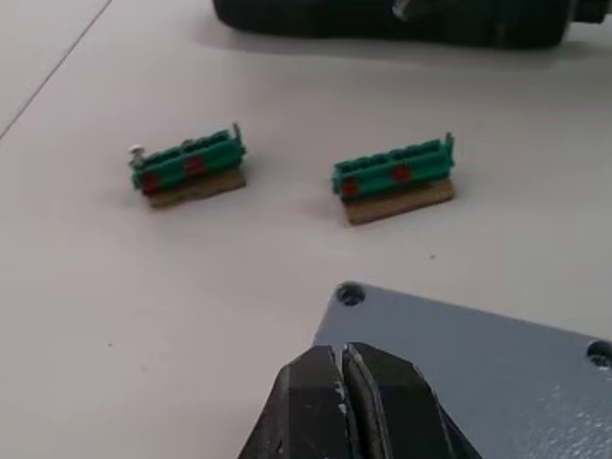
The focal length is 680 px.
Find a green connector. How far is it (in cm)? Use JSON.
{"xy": [423, 162], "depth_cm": 25.8}
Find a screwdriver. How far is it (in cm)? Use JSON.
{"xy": [523, 2], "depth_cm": 28.8}
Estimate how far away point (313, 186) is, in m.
0.284
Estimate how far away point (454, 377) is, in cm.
15.8
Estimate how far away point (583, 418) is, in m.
0.149
